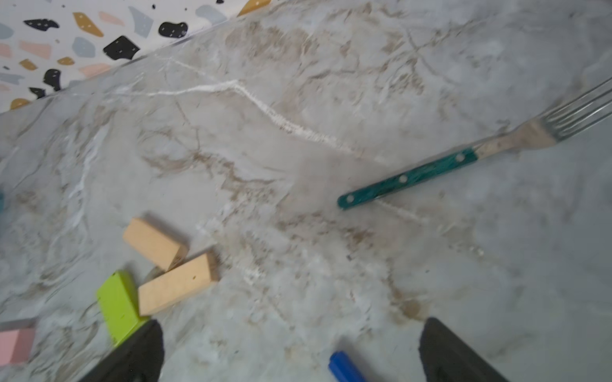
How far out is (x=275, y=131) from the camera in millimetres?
285

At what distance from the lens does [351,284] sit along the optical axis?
8.48 inches

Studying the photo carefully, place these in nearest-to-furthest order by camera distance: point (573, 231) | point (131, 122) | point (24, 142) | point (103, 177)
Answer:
1. point (573, 231)
2. point (103, 177)
3. point (131, 122)
4. point (24, 142)

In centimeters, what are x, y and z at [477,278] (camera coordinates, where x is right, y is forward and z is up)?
(12.1, 19.7, -5.8)

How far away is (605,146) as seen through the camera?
0.206m

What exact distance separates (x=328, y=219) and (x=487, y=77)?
0.620 ft

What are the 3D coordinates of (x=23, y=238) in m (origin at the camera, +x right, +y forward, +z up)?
(-0.371, 0.328, -0.058)

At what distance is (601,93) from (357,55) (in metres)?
0.203

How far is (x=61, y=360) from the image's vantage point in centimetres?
25.6

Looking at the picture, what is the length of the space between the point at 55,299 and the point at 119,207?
0.112 m

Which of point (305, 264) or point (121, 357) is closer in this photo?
point (121, 357)

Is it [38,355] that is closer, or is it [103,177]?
[38,355]

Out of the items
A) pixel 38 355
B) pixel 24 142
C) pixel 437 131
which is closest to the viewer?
pixel 437 131

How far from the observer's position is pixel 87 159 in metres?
0.351

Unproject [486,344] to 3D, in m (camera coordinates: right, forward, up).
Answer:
(0.118, 0.184, -0.094)

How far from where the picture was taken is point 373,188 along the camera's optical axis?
0.228 meters

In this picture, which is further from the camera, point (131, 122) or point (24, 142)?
point (24, 142)

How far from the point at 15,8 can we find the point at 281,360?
1.827ft

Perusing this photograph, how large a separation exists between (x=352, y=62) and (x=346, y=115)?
0.213 ft

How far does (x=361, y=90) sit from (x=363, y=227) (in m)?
0.136

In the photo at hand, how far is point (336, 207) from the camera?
24.0cm

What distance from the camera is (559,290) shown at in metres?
0.185

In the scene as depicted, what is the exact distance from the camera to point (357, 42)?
0.300m
